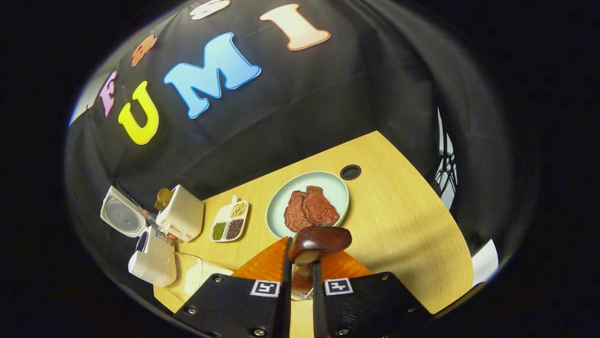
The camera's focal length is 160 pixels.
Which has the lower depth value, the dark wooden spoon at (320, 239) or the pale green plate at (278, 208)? the dark wooden spoon
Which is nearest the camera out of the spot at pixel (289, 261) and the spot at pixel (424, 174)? the spot at pixel (289, 261)
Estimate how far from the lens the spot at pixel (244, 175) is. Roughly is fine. 27 in
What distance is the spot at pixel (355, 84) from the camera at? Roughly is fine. 18 in
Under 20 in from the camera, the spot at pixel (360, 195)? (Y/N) Y
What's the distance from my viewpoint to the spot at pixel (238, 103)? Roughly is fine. 20 in
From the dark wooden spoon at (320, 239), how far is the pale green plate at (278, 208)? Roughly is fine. 13 in
